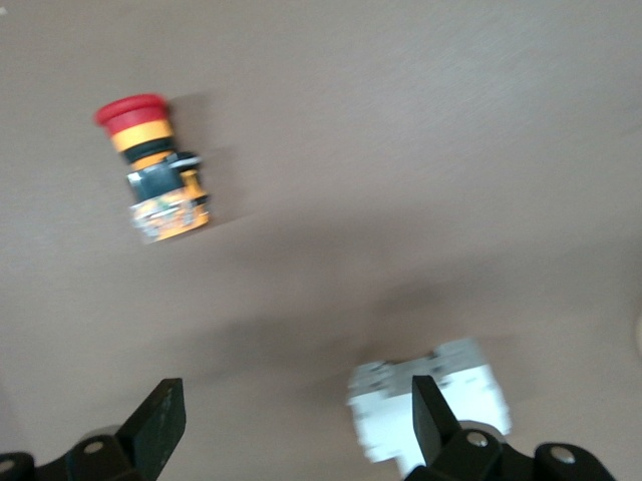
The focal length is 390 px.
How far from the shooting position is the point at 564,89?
0.661ft

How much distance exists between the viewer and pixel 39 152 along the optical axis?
0.247 meters

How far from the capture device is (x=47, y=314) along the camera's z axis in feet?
0.887

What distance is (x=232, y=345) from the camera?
257 mm

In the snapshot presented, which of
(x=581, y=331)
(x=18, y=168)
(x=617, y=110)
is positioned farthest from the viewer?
(x=18, y=168)

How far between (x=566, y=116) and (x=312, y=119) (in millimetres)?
136

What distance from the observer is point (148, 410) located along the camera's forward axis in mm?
122

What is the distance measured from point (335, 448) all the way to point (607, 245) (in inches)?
8.27

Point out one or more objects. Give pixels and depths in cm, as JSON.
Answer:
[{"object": "white block", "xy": [475, 395], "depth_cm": 20.5}]

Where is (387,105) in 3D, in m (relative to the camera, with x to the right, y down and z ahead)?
(0.036, -0.076, 0.214)

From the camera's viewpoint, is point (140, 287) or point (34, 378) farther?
point (34, 378)

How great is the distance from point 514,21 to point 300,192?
144 millimetres

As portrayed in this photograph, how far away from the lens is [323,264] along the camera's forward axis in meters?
0.237

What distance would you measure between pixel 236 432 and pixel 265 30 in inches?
10.19

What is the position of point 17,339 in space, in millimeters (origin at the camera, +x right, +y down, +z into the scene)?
(-221, 70, 278)

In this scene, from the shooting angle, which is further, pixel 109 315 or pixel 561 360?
pixel 109 315

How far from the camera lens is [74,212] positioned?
252 millimetres

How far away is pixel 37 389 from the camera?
11.21 inches
